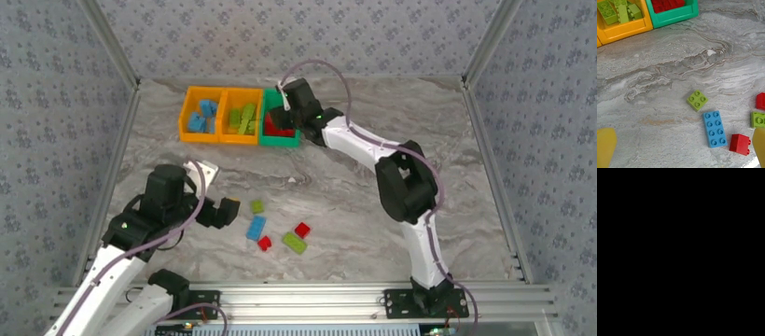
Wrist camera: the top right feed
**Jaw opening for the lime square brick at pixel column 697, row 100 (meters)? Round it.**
My estimate is 0.03 m.

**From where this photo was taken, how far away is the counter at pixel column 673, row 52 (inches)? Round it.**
Roughly 13 in.

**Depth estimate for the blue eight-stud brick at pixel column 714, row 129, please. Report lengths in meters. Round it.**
Depth: 0.25 m.

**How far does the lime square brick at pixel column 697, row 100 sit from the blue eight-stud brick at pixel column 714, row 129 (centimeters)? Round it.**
Looks like 6 cm.

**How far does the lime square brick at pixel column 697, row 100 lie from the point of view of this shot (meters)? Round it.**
I'd estimate 0.27 m.

